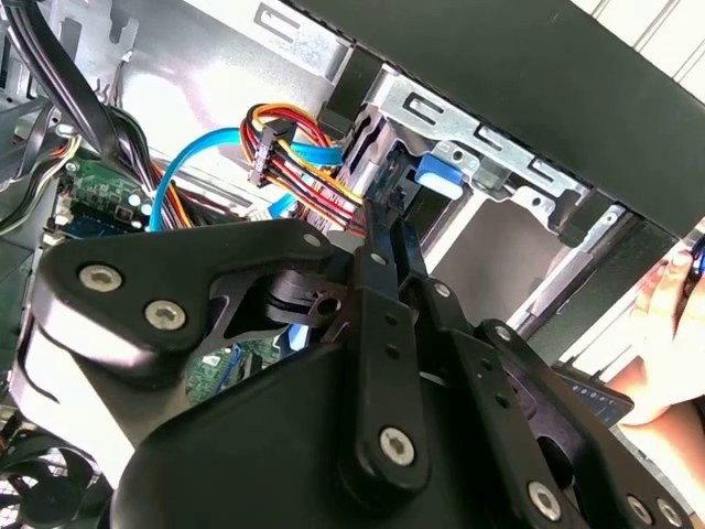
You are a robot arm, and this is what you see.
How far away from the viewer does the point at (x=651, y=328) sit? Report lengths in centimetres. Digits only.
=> 36.7
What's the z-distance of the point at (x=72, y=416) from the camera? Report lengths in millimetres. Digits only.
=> 72
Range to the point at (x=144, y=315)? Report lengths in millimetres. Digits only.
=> 69
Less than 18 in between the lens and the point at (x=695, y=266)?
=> Yes
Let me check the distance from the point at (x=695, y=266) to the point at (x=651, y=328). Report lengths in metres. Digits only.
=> 0.062
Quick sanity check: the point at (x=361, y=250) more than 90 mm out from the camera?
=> Yes
